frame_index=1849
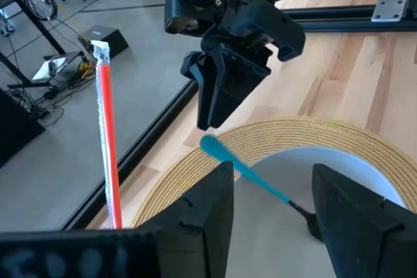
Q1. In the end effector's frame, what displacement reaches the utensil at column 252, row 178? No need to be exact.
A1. left 0 inches / down 4 inches / forward 6 inches

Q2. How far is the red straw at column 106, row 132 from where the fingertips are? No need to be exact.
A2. approximately 5 inches

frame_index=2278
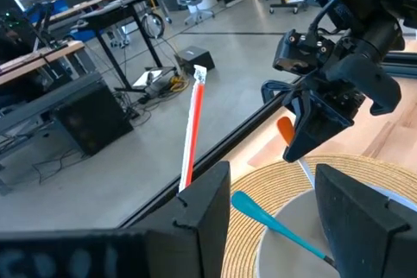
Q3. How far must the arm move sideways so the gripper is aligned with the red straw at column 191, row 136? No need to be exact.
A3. left 2 inches

